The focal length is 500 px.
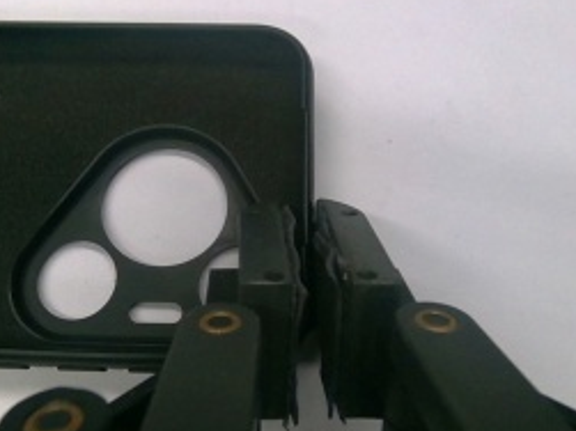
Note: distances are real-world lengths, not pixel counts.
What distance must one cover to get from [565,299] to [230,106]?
0.286ft

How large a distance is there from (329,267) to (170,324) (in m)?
0.030

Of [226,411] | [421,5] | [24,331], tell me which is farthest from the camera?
[421,5]

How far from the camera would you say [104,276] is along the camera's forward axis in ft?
0.291

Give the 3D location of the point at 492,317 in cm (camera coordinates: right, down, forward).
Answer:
(4.6, 2.3, 11.5)

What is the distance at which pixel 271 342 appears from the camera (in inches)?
2.91

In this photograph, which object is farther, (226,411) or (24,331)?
(24,331)

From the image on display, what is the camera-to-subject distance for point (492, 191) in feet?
0.411

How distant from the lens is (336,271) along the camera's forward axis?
0.081 metres

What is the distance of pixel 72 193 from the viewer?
91 mm

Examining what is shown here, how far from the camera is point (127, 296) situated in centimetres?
8.7

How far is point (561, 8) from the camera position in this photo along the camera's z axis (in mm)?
145

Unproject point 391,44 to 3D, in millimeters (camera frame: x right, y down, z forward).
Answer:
(28, -46, 136)

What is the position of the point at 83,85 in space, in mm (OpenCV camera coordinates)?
(-41, -26, 97)

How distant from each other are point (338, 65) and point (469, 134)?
0.038m

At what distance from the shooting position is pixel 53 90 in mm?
96

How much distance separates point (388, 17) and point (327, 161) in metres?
0.053

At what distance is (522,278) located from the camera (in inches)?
4.69

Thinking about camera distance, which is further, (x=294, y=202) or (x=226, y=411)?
(x=294, y=202)

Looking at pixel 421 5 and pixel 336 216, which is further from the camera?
pixel 421 5

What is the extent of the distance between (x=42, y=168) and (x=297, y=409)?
0.064 m

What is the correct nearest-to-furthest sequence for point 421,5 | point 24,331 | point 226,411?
point 226,411 < point 24,331 < point 421,5

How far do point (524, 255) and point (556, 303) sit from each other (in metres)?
0.013
